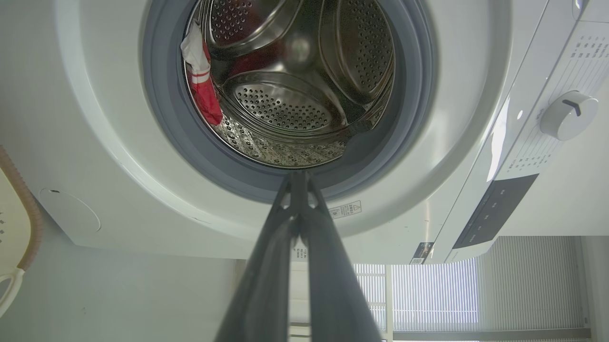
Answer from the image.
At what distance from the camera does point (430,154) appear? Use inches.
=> Maybe 12.4 in.
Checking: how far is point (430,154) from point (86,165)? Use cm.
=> My estimate is 49.3 cm.
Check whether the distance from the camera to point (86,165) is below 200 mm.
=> no
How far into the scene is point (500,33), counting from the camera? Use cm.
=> About 22.3 cm from the camera.
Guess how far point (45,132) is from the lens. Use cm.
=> Point (45,132) sits about 30.8 cm away.
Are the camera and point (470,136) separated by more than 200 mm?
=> yes
